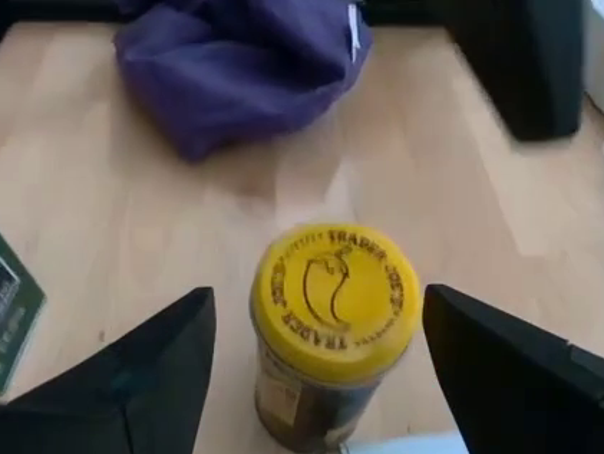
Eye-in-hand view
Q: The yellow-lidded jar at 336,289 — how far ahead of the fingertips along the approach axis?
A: 24 mm
